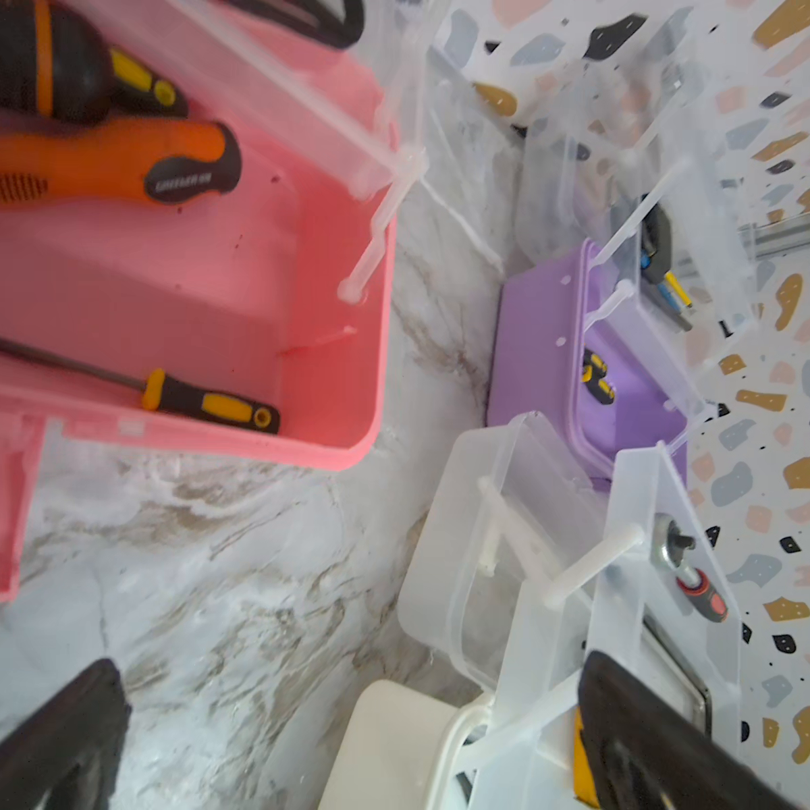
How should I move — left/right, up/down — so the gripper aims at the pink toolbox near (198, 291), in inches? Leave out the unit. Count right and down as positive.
(-2.8, -1.7)
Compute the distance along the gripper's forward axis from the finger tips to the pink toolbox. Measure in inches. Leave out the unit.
5.9
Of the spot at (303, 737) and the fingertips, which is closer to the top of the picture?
the fingertips
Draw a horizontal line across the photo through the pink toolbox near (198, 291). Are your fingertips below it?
yes
